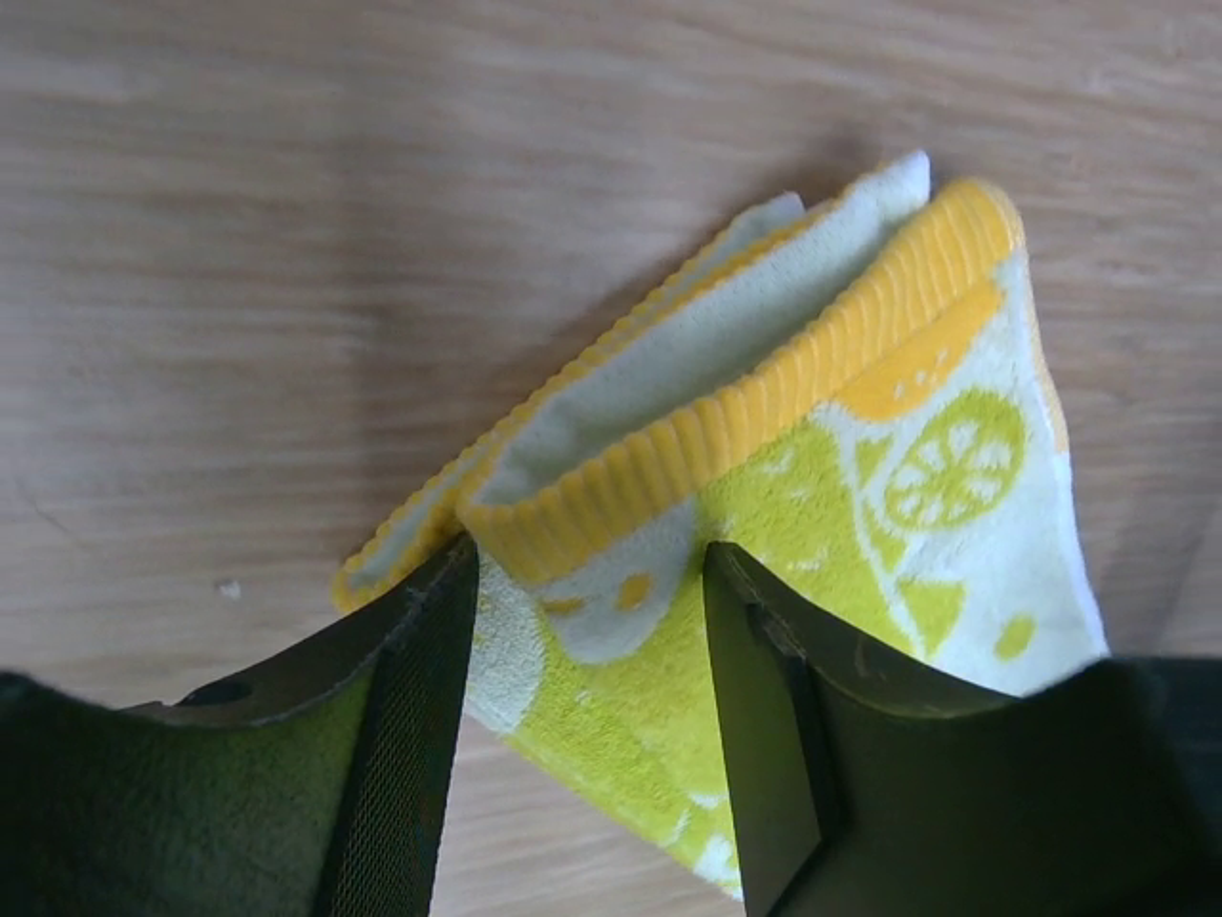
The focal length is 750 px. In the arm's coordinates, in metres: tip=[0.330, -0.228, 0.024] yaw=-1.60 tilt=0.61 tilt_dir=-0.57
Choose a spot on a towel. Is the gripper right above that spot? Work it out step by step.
Towel: at (825, 400)
Spot straight below the gripper: (596, 554)
Error right in the picture ≈ 0.048 m
Error up in the picture ≈ 0.027 m
Picture right, in the arm's axes = (cos(yaw), sin(yaw)) = (cos(-1.60), sin(-1.60)) = (-0.029, -1.000)
Picture up, in the arm's axes = (-sin(yaw), cos(yaw)) = (1.000, -0.029)
Move = error right × picture right + error up × picture up = 0.048 × (-0.029, -1.000) + 0.027 × (1.000, -0.029) = (0.026, -0.049) m
Target = tip + move = (0.330, -0.228) + (0.026, -0.049) = (0.356, -0.277) m
Distance to move = √(0.026² + (-0.049)²) = 0.055 m
Lined up (within 0.02 m)? 0.055 ≥ 0.02, so no
